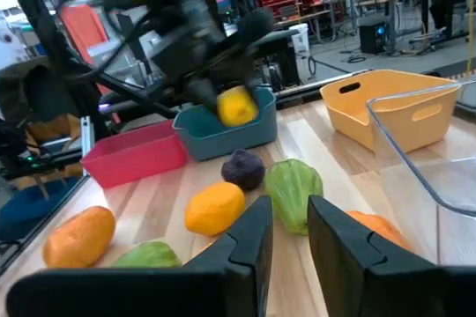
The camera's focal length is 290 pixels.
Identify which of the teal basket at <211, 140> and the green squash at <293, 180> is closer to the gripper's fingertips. the green squash
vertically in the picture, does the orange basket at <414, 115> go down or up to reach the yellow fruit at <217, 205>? down
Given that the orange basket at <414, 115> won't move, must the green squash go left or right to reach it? right
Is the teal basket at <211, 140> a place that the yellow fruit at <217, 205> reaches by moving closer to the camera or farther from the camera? farther
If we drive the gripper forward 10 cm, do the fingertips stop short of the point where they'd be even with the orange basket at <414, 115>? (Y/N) Y
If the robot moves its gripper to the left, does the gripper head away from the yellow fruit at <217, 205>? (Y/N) N
